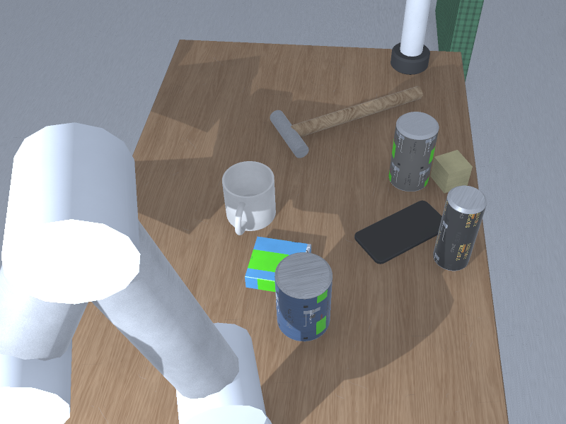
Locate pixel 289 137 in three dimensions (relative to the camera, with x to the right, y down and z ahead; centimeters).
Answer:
(1.2, -13.2, 111.6)

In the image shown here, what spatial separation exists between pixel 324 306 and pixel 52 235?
19.56 inches

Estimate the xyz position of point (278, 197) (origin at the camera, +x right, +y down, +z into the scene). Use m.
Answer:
(-0.008, -0.024, 1.051)

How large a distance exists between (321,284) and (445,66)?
688 mm

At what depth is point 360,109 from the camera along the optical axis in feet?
3.824

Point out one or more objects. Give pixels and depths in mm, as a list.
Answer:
- phone [400, 232]: 984 mm
- hammer [337, 118]: 1153 mm
- can [459, 227]: 866 mm

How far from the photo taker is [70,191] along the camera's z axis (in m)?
0.380

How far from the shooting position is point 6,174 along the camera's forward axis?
220.2cm

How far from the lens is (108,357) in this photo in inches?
33.74

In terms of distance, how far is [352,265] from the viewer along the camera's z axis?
95.2 centimetres

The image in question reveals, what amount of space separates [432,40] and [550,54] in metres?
0.479

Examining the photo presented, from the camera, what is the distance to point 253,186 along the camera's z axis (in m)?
1.039

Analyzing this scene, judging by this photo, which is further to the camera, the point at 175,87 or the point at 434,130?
the point at 175,87

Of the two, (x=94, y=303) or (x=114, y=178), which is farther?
(x=94, y=303)

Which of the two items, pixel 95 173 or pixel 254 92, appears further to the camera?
pixel 254 92

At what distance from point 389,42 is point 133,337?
2418 mm

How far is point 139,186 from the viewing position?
3.533 feet

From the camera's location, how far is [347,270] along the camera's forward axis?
0.946m
